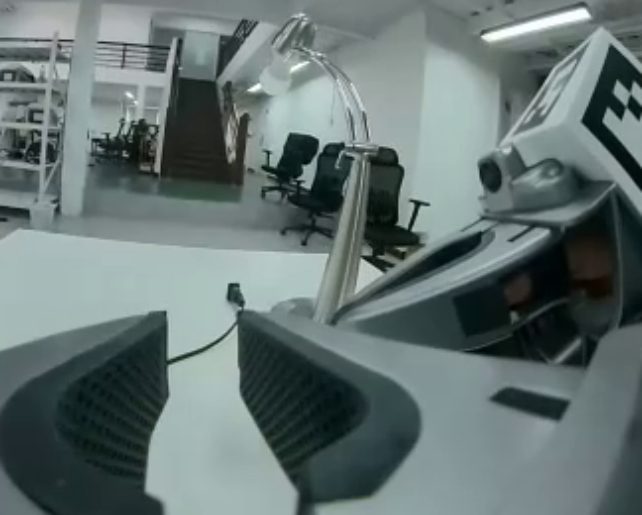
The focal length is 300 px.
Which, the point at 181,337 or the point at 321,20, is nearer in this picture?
the point at 181,337

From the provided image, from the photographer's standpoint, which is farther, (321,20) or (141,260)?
(321,20)

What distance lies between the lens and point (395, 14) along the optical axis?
3054 millimetres

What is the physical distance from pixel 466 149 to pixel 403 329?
153.93 inches

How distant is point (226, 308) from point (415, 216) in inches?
100.72

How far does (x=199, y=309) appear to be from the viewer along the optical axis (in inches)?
16.06

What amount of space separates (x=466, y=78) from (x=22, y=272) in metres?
4.19

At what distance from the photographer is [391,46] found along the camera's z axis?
3.24 m

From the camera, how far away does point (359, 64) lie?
12.365 feet

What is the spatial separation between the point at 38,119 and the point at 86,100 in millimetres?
567

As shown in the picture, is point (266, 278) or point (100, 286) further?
point (266, 278)

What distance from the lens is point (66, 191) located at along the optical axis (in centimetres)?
233.9

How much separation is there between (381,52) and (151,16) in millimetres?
3744

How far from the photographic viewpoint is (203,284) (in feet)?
1.57

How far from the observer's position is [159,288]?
427 millimetres

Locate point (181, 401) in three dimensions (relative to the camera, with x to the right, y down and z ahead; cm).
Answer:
(-11.4, 13.8, 25.4)

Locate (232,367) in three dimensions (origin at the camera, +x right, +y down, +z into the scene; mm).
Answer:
(-87, 122, 321)

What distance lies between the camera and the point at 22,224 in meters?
1.85

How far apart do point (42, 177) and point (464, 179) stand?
4560 mm

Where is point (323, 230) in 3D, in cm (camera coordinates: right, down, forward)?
(4.1, -31.2, 369.6)

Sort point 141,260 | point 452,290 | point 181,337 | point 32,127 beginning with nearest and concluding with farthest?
point 452,290 → point 181,337 → point 141,260 → point 32,127

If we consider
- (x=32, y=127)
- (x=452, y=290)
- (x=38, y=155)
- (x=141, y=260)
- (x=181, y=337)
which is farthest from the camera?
(x=38, y=155)

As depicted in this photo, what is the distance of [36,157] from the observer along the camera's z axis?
1947 mm
